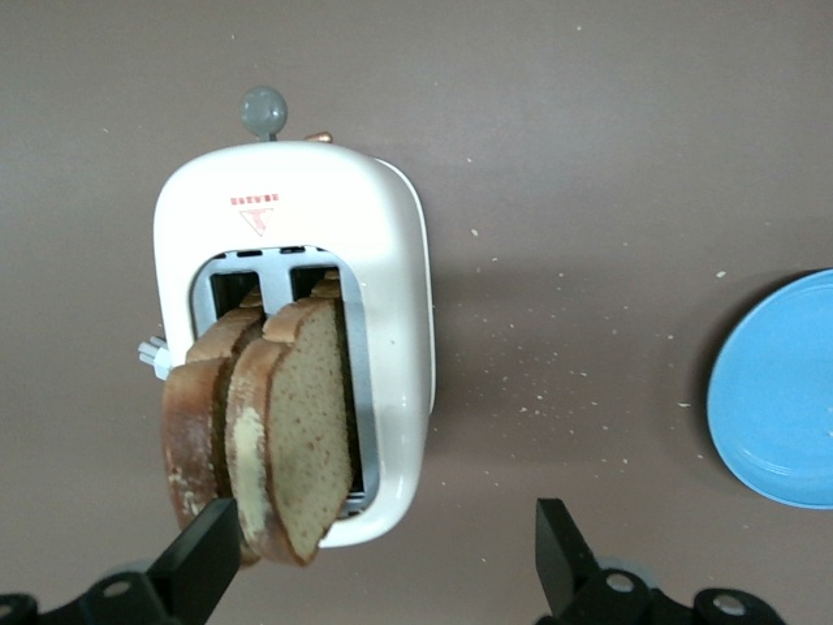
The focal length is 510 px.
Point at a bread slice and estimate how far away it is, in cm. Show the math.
Pixel: (288, 455)
Opposite edges: (280, 311), (294, 563)
Span in the image = √((294 − 280)² + (563 − 311)²) = 252 px
True span ≈ 10.5 cm
Distance from the camera = focal length × true span ÷ span in the image = 510 × 10.5 ÷ 252 = 21.2 cm
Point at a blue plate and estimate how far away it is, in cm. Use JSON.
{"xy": [771, 387], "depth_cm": 40.4}
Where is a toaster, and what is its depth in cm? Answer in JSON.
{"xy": [270, 214], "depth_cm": 23.8}
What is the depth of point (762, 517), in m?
0.436
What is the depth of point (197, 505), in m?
0.192
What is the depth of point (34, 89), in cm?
39.0
